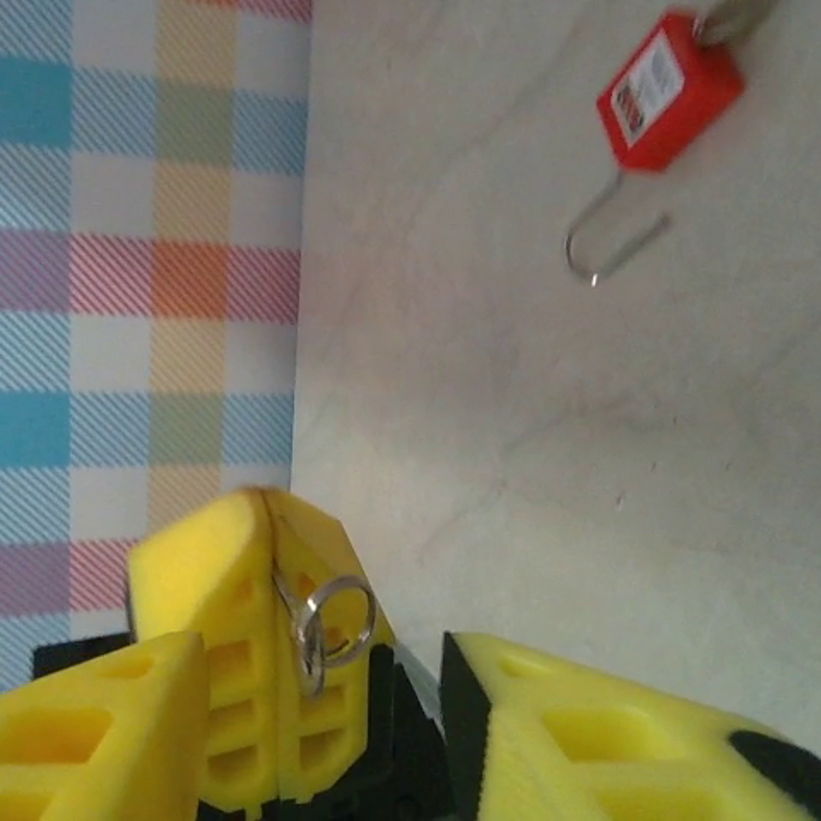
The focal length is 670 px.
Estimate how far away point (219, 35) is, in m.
0.75
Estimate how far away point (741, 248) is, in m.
0.24
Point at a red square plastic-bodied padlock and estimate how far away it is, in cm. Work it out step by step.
Location: (676, 84)
Opposite edges: (630, 60), (700, 133)
Size in the image = sqrt((700 - 630)**2 + (133 - 60)**2) = 101 px
Actual size ~ 4.0 cm
Depth = focal length * actual size / size in the image = 670 * 4.0 / 101 = 26.5 cm
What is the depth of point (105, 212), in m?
0.74
